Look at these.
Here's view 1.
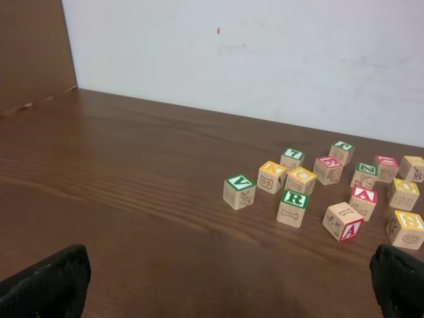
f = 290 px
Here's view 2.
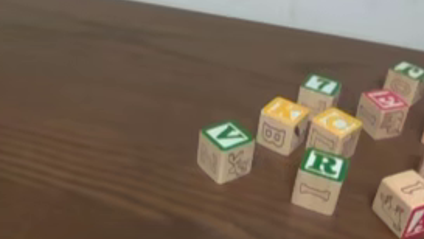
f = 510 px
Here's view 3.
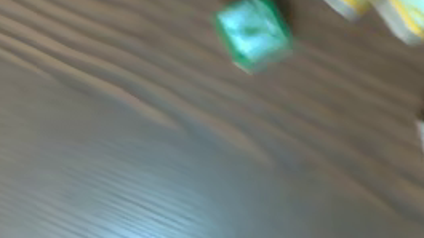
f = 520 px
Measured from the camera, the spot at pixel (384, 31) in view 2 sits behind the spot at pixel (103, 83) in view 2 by 4.9 in.
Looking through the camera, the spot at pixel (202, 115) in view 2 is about 17.3 in away.
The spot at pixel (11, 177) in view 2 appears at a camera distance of 13.9 in.
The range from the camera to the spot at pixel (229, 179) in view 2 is 14.5 in.
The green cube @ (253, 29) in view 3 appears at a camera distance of 10.6 in.
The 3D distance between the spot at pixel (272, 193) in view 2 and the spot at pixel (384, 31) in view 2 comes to 12.6 in.
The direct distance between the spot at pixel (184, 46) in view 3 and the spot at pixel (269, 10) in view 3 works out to 2.3 in.
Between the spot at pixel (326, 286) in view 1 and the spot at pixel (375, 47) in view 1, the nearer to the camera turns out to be the spot at pixel (326, 286) in view 1.
